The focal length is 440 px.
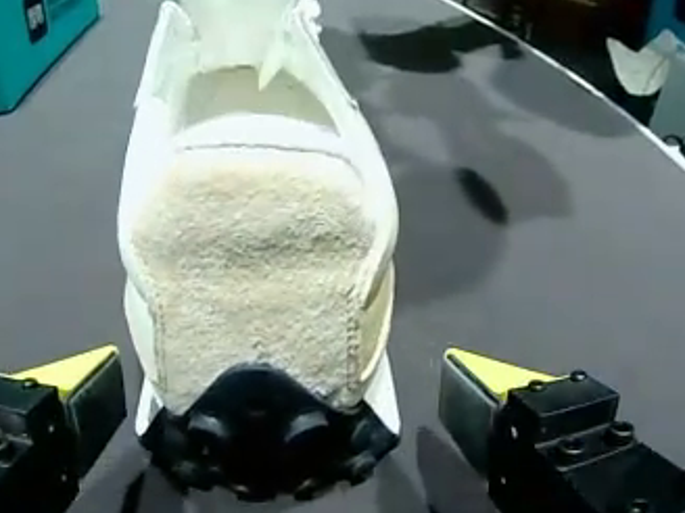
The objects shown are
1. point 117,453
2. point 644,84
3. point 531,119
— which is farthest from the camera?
point 644,84

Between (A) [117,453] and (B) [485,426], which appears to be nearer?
(B) [485,426]

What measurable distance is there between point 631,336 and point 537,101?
272 mm

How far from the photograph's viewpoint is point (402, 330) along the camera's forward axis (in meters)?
0.189

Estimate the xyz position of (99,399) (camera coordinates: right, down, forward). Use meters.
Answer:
(-0.056, 0.036, 0.090)

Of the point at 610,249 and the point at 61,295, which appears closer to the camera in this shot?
the point at 61,295

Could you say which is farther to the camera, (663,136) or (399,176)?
(663,136)

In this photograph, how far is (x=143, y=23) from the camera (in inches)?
20.08

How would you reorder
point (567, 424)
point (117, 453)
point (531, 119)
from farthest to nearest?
point (531, 119), point (117, 453), point (567, 424)

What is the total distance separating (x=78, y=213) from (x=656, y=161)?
456mm

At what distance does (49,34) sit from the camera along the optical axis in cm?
37.9

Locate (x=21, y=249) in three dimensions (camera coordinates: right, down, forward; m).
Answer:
(-0.178, 0.002, 0.201)

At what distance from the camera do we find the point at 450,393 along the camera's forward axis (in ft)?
0.359

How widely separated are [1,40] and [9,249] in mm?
239

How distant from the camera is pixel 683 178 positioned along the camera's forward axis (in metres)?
0.305

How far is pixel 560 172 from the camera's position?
290 mm

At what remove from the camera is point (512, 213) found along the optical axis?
0.822 feet

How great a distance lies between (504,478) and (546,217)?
0.207m

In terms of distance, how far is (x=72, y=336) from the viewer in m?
0.169

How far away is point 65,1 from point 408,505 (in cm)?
62.0

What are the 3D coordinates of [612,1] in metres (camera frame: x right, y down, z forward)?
(2.491, -2.140, 2.899)

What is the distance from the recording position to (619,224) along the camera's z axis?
251mm

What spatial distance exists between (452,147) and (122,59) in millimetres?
361
